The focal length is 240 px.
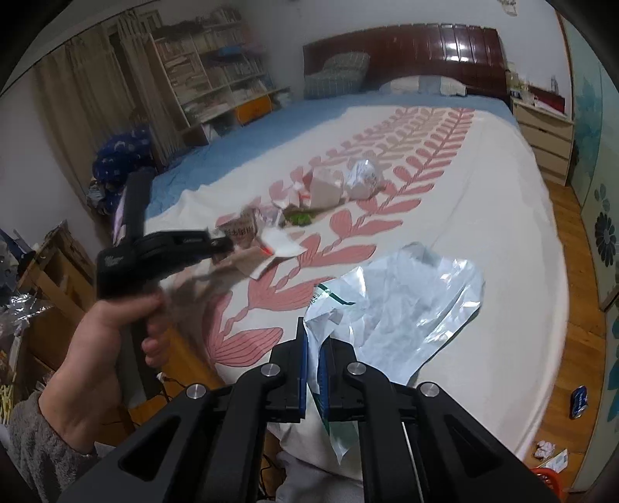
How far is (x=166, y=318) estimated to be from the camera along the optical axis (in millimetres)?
189

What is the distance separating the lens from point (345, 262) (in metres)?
0.247

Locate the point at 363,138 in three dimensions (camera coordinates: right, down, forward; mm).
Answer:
(164, -385, 634)

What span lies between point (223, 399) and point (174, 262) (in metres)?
0.158

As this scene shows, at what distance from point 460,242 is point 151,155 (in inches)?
78.65

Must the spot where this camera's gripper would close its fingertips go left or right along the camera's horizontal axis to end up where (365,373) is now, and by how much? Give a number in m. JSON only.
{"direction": "right", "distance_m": 0.019}

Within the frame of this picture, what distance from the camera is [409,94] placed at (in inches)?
44.50

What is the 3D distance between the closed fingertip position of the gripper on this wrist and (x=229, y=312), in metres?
0.124

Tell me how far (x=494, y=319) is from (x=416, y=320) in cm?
9.4

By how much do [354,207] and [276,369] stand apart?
31.9 centimetres

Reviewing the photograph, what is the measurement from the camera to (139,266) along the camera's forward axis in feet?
0.519

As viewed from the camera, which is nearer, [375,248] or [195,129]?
[375,248]

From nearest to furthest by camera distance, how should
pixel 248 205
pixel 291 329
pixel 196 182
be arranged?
pixel 291 329 < pixel 248 205 < pixel 196 182

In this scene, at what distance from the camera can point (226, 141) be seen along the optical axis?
49.93 inches

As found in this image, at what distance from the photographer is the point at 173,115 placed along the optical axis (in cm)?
165.4

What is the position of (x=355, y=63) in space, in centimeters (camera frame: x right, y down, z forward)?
(36.4, -159.7, 134.5)

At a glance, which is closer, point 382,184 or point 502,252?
point 502,252

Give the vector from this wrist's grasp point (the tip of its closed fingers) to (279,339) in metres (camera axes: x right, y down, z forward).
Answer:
(-0.025, 0.024, 0.058)

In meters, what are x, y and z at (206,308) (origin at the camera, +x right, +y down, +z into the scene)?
(-0.113, 0.047, 0.240)

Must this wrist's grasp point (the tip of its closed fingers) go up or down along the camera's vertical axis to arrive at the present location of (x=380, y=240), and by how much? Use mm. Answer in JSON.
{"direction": "up", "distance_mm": 65}

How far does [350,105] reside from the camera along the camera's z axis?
1.102 m

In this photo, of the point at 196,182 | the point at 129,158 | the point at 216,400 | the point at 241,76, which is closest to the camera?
the point at 216,400

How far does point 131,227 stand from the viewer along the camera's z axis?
6.39 inches

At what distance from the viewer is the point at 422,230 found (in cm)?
26.4

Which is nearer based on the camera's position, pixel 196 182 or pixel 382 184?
pixel 382 184

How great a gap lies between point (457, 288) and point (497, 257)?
0.349 feet

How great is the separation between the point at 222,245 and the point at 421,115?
0.885 metres
